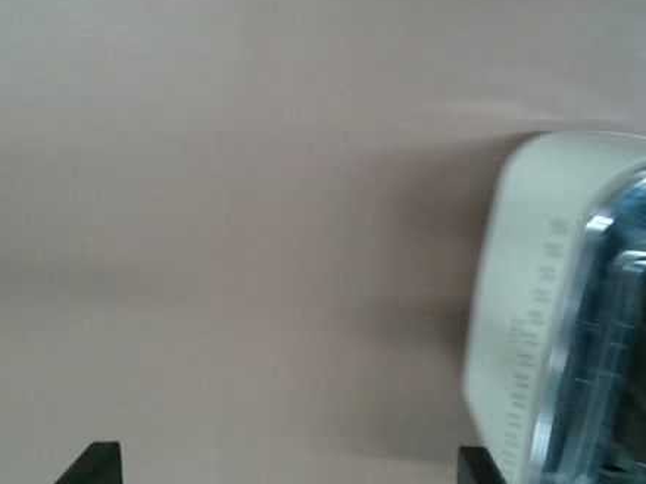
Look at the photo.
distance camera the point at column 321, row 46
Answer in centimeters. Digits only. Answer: 41.4
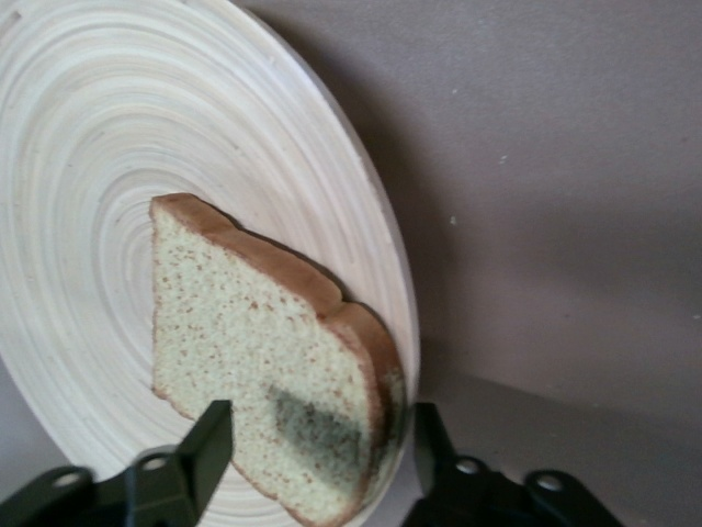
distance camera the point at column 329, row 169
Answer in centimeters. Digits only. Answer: 14.1
